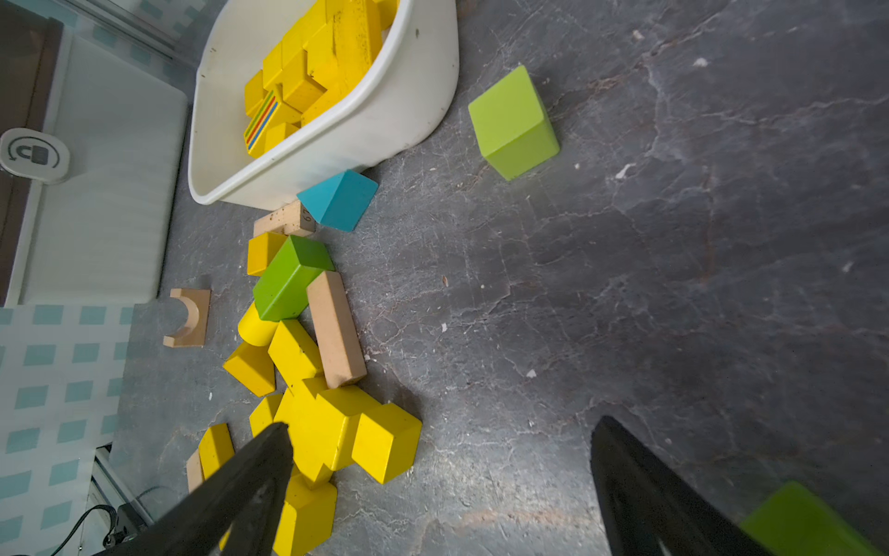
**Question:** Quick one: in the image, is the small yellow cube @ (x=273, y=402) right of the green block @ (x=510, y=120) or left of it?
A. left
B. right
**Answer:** A.

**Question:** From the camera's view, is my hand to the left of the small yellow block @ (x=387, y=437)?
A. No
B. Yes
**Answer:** A.

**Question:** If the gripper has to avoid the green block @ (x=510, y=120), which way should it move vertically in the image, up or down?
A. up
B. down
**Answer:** B.

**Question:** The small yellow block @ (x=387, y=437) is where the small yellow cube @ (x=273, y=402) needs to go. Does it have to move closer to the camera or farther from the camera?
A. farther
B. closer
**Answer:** B.

